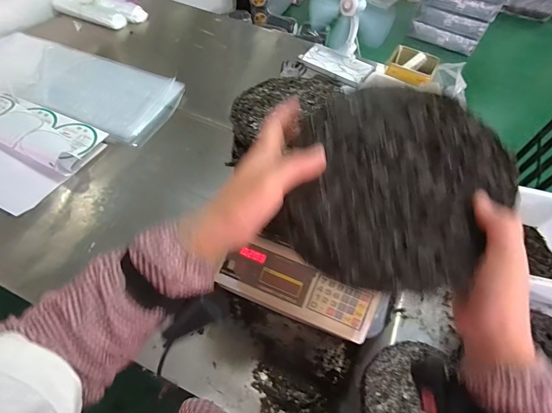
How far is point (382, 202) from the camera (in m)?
0.295
